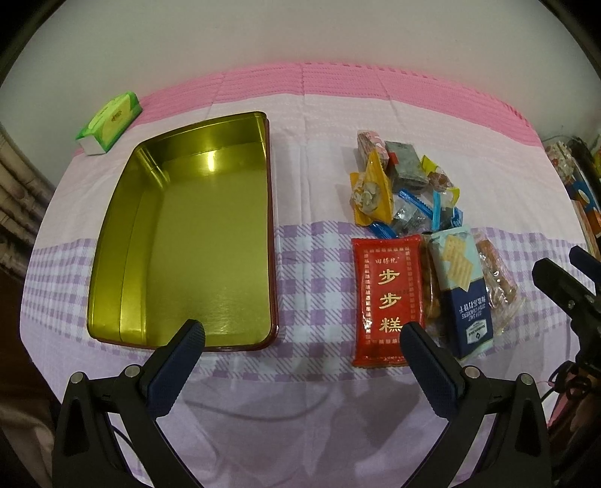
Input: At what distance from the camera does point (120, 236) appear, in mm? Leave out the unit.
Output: 194
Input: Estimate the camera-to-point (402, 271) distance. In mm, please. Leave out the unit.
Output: 173
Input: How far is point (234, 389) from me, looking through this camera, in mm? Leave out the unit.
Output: 158
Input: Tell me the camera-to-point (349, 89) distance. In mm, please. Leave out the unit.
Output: 313
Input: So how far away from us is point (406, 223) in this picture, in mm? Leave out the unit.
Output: 191
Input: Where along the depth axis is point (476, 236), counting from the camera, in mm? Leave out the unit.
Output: 200
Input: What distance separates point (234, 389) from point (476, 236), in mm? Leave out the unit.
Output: 279
